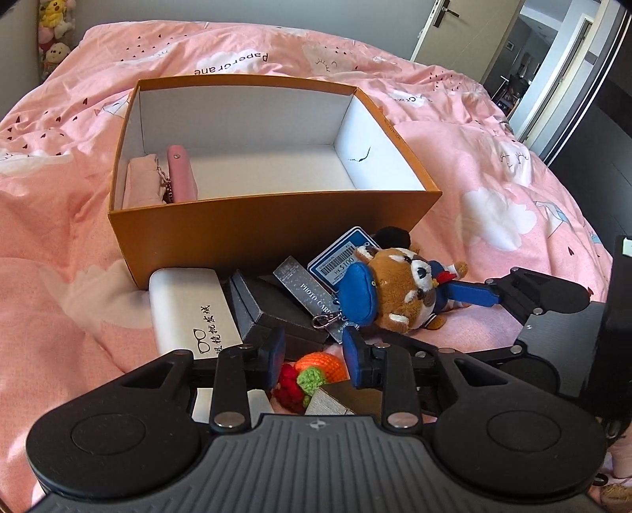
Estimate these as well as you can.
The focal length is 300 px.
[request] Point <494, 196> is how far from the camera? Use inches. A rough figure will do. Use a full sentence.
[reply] The distance between the lens and point <494, 196> is 15 inches.
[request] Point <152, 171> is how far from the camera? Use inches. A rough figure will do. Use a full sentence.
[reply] The distance between the lens and point <152, 171> is 9 inches.
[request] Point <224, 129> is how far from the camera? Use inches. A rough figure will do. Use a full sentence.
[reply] The distance between the lens and point <224, 129> is 14 inches.
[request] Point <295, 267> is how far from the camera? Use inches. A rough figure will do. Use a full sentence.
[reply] The distance between the lens and point <295, 267> is 10 inches.
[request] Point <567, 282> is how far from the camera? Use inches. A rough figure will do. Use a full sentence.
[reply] The distance between the lens and point <567, 282> is 6 inches.
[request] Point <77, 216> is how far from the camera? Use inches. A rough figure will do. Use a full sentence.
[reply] The distance between the lens and point <77, 216> is 10 inches.
